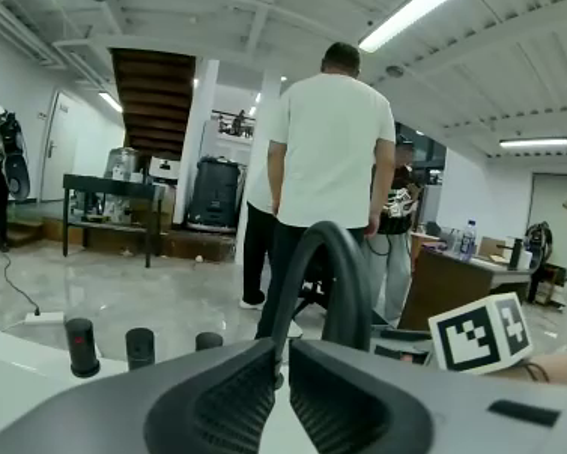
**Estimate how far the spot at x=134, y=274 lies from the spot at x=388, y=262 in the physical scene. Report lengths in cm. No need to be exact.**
roughly 232 cm

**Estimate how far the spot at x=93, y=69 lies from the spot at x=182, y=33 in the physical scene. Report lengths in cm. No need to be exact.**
roughly 212 cm

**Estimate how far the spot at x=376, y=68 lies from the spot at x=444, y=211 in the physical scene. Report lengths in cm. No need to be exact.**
roughly 407 cm

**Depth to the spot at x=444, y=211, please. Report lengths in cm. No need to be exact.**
It's roughly 503 cm from the lens.

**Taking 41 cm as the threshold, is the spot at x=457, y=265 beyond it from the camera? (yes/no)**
Yes

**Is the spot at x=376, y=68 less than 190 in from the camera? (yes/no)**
Yes

